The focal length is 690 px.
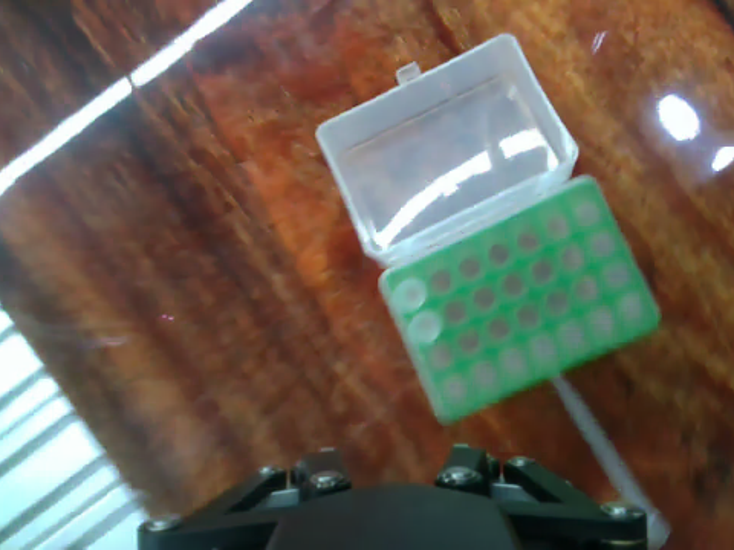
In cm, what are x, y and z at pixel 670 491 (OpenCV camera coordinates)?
(19.2, 13.7, 43.2)

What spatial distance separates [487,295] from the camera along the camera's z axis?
31.0 centimetres

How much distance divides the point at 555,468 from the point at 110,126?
1.188ft

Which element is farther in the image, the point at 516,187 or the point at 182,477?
the point at 182,477

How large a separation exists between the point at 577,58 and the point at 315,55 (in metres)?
0.17

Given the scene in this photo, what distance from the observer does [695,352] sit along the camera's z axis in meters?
0.43

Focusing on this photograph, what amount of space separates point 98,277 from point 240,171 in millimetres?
115

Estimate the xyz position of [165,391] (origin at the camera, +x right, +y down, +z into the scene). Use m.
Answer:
(-0.130, 0.076, 0.458)

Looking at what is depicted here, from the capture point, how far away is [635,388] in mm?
434

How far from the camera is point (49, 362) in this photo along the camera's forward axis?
464 mm

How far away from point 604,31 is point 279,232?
0.25 metres

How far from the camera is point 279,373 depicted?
452mm

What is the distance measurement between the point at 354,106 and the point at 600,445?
0.881 ft

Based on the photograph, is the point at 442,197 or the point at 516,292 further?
the point at 442,197

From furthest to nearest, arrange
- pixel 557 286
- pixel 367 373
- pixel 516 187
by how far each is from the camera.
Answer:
1. pixel 367 373
2. pixel 516 187
3. pixel 557 286

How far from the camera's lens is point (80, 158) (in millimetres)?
462

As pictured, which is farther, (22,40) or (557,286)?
(22,40)

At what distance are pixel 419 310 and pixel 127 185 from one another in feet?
0.80

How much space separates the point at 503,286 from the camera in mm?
309

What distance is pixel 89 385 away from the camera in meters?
0.46

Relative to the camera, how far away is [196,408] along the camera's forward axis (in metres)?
0.46

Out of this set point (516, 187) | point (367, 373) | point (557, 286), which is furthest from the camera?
point (367, 373)

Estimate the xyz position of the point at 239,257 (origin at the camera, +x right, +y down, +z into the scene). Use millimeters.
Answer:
(-83, -11, 454)
